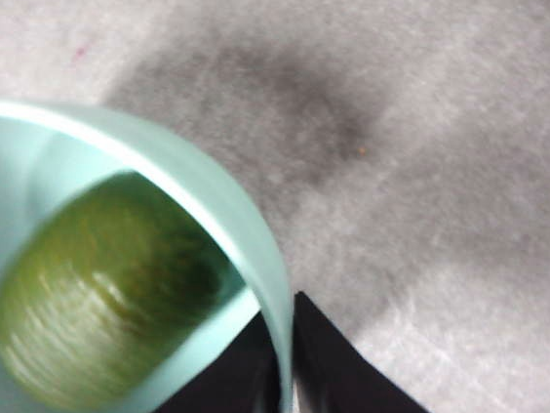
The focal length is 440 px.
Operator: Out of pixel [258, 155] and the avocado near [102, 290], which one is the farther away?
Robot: pixel [258, 155]
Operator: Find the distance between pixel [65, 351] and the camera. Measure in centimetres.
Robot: 10.9cm
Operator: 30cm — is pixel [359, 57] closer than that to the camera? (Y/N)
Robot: Y
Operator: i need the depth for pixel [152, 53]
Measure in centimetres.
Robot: 14.1cm
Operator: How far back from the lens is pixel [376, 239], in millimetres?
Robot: 139mm
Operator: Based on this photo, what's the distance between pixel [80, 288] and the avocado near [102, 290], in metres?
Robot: 0.006m
